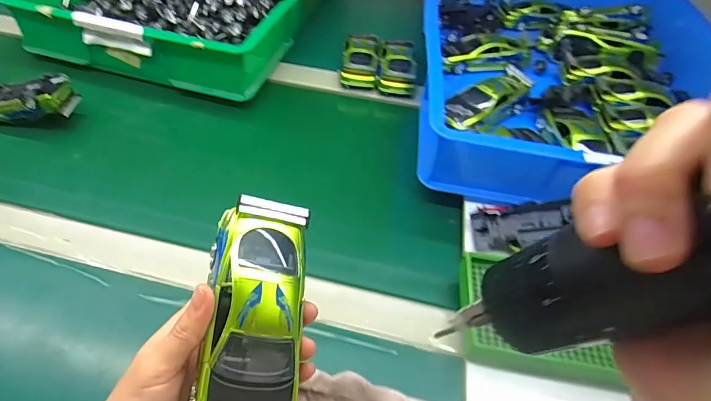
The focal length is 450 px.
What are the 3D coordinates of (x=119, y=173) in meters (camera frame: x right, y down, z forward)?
(-0.327, -0.038, 0.581)

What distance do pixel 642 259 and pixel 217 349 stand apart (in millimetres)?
175

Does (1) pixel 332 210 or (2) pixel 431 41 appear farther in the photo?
(1) pixel 332 210

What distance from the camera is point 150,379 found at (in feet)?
0.680

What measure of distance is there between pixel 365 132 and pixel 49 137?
41.9 cm

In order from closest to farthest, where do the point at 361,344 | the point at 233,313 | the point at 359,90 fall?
the point at 233,313
the point at 361,344
the point at 359,90

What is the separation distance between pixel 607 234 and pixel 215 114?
22.46 inches

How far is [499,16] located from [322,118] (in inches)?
14.86

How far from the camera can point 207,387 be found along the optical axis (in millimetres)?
207

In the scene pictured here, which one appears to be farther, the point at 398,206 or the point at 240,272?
the point at 398,206

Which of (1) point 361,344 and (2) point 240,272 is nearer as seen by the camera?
(2) point 240,272

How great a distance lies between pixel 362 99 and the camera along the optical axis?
634mm

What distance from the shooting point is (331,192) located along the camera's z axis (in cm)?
66.9

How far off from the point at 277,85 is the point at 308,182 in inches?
5.83

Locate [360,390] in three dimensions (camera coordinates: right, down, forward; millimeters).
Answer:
(2, 129, 307)

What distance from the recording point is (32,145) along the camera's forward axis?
52.4 centimetres

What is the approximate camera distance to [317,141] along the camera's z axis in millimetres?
653

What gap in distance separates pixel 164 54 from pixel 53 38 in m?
0.172

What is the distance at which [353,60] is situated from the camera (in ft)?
2.029

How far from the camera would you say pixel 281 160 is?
0.655 metres

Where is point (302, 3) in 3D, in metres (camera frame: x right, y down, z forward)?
(-0.082, -0.297, 0.667)

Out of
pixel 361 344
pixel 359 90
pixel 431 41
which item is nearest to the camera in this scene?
pixel 361 344

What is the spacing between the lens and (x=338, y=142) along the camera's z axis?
2.143 ft
